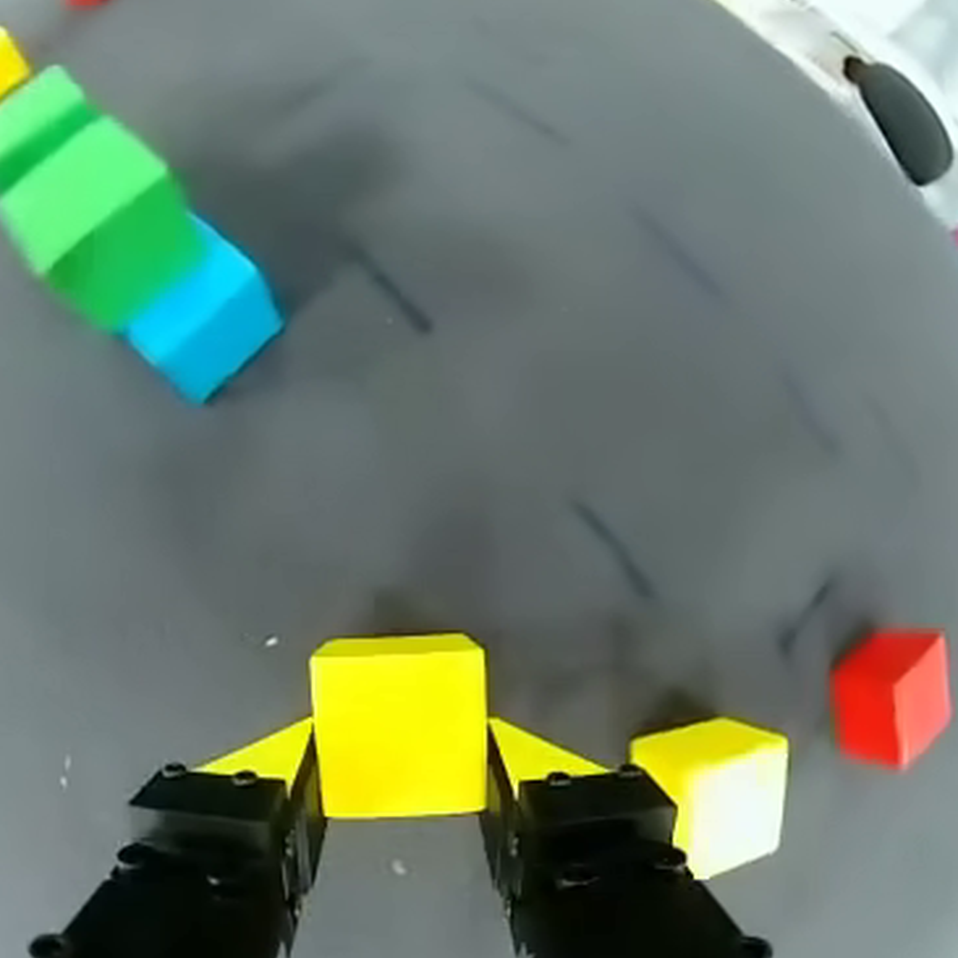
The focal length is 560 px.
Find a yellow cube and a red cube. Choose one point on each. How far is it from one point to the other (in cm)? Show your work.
Yellow cube: pixel (396, 700), depth ≈ 8.9 cm
Red cube: pixel (872, 715), depth ≈ 11.3 cm
Difference across the image ≈ 13.7 cm
Depth difference = 11.3 - 8.9 = 2.4 cm
Total distance = sqrt(difference across the image^2 + depth difference^2) = sqrt(13.7^2 + 2.4^2) = 13.9 cm
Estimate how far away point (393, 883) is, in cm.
12.1
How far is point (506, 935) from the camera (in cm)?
12.0
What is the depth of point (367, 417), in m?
0.133
